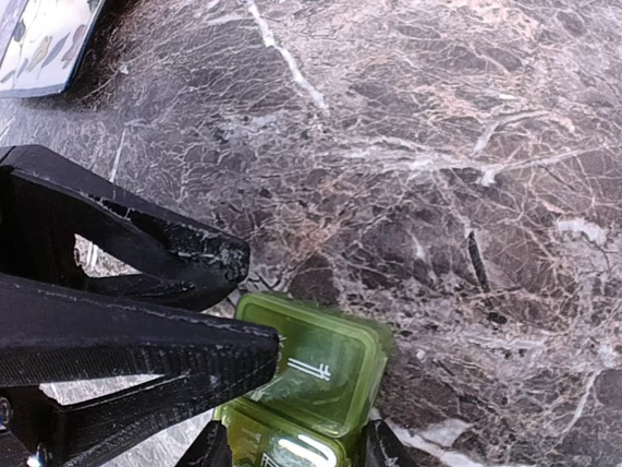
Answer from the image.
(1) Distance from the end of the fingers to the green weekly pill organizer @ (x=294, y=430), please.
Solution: Something like 10 mm.
